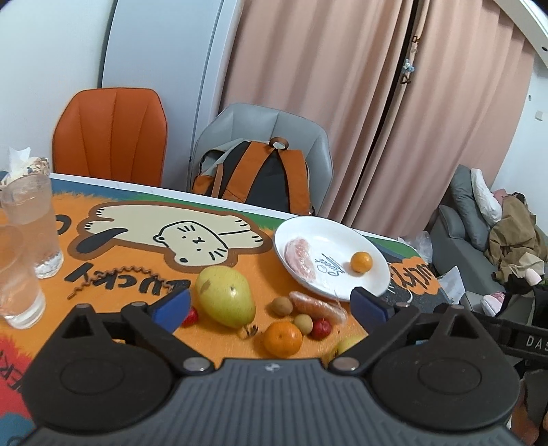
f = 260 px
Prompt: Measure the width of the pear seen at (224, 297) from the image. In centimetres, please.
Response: 7.5 centimetres

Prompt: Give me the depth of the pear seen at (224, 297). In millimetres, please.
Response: 258 millimetres

